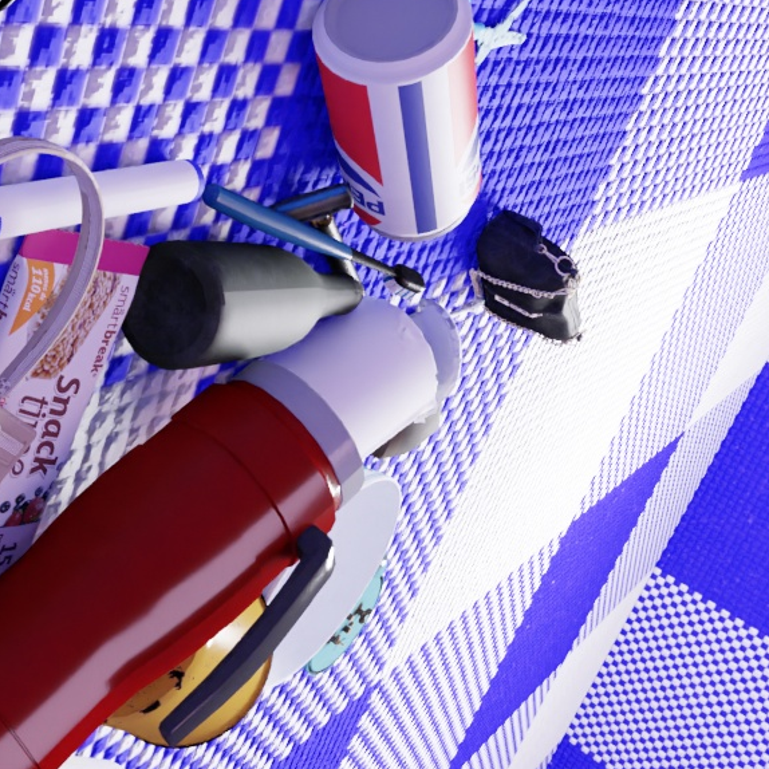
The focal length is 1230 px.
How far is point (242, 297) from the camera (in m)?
0.560
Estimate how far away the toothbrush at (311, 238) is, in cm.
60.2
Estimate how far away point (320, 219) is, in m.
0.643
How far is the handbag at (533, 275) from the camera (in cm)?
85.9
